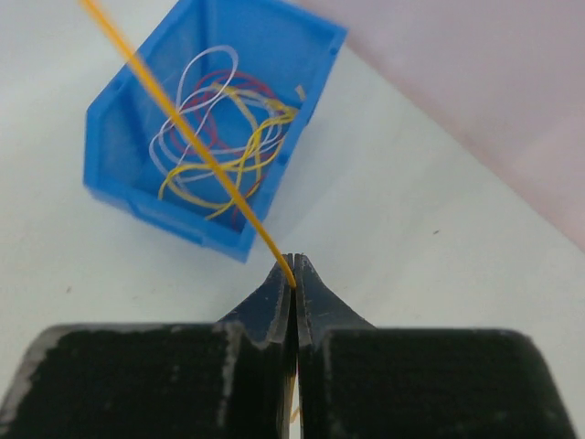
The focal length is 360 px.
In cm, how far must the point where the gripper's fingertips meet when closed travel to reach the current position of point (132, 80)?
22.9

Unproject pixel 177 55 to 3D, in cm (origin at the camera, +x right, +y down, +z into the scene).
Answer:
(-11.4, -16.0, 34.2)

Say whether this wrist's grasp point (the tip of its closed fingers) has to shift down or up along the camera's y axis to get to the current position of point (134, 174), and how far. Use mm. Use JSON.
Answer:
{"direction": "up", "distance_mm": 64}

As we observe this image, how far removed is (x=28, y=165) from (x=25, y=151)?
1.7 cm

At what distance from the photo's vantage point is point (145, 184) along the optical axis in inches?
14.19

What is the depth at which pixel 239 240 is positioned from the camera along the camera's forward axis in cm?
30.0

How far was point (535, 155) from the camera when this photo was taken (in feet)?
1.42

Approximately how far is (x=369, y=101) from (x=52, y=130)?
0.37 m

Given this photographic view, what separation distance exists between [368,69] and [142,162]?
331 millimetres

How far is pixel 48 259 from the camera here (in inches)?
12.60

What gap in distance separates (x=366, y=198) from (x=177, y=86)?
9.38 inches

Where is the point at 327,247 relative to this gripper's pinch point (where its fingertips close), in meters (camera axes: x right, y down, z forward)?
(0.035, 0.011, 0.235)

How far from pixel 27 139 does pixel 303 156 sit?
0.28 meters

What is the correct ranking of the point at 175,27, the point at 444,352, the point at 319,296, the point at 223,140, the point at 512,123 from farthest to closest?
the point at 512,123, the point at 223,140, the point at 175,27, the point at 319,296, the point at 444,352

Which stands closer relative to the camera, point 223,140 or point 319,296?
point 319,296

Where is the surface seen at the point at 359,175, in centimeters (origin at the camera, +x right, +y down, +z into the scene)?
(7.5, -5.6, 42.8)

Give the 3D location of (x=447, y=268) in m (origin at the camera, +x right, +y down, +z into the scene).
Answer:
(0.173, 0.053, 0.408)

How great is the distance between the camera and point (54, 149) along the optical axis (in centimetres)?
35.8

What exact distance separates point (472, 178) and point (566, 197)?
0.11 meters

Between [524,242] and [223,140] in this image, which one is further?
[524,242]

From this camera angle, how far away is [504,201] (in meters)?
0.46

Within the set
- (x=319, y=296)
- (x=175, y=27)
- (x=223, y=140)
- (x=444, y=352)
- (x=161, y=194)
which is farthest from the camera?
(x=223, y=140)

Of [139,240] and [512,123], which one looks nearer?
[139,240]

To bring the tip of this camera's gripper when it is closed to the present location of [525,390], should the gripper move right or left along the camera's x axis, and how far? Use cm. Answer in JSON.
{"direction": "right", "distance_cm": 2.1}

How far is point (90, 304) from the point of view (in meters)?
0.31

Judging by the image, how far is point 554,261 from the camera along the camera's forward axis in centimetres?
44.5

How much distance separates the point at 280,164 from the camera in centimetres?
28.1
